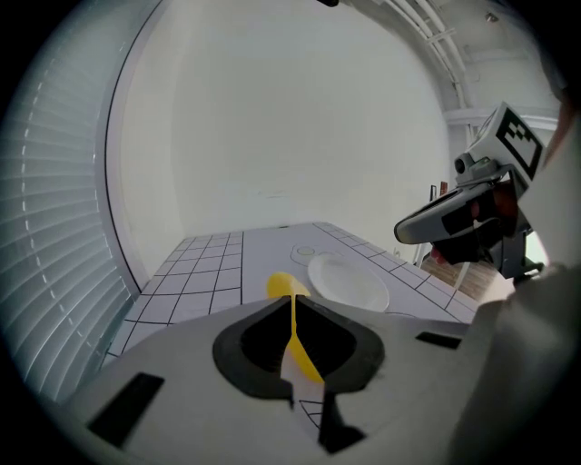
From the camera's point of view, which is nearer: the surface at (385,296) or the surface at (210,179)? Answer: The surface at (385,296).
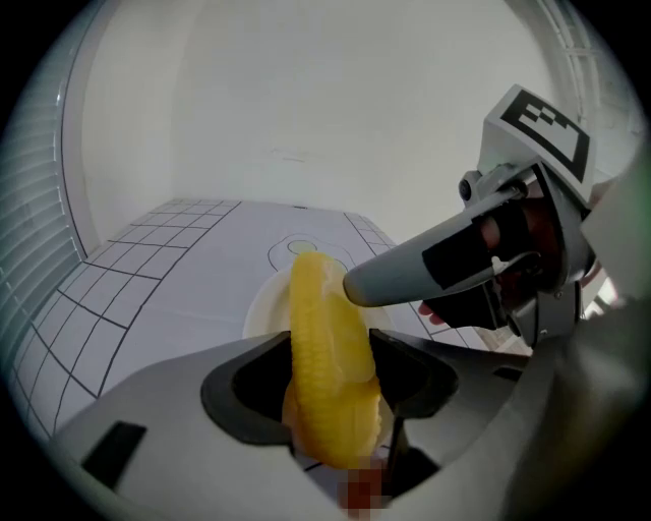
From the camera's point of view, which is nearer: the surface at (345,166) or the surface at (288,342)? Answer: The surface at (288,342).
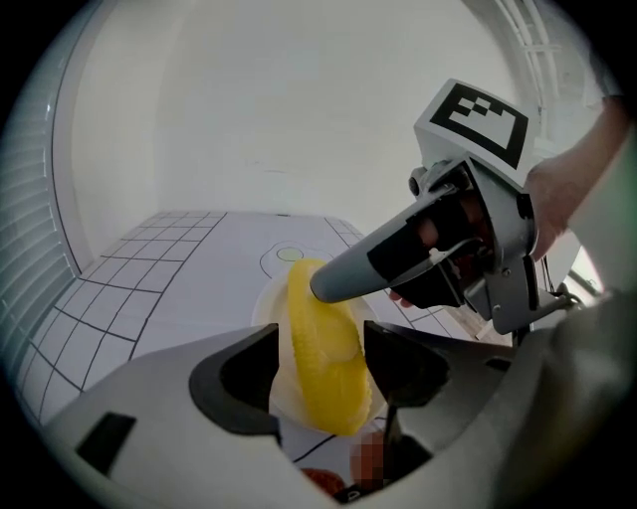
From the camera's point of view, which is nearer: the surface at (305,251) or the surface at (372,301)? Answer: The surface at (372,301).
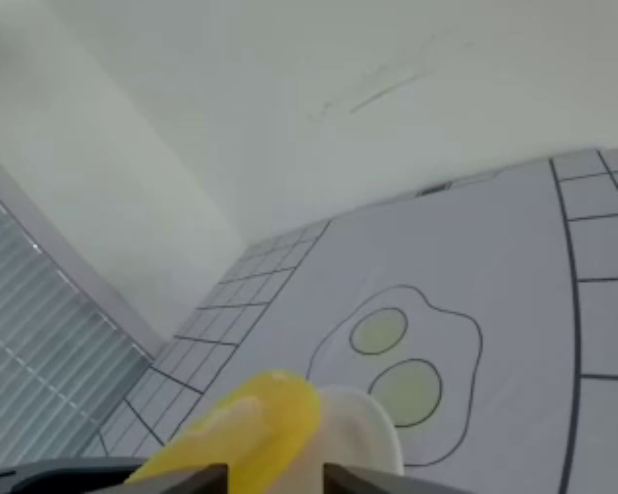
From the camera's point of view, which is nearer: the surface at (365,289) or the surface at (185,367)? Answer: The surface at (365,289).
